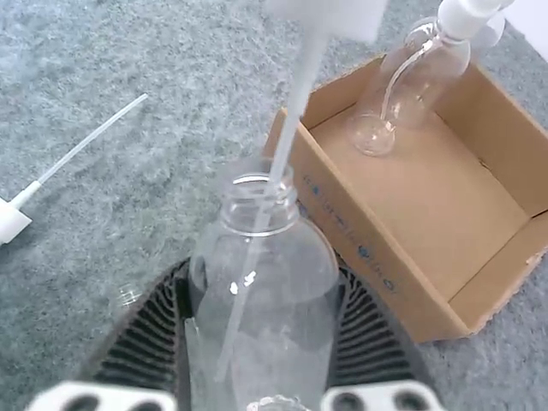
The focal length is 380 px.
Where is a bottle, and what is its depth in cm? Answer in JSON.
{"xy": [278, 364], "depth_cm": 11.8}
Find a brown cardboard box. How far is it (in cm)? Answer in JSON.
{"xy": [440, 220], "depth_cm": 28.2}
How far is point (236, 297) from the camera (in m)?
0.12
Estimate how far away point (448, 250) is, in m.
0.27
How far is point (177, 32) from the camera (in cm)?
29.6
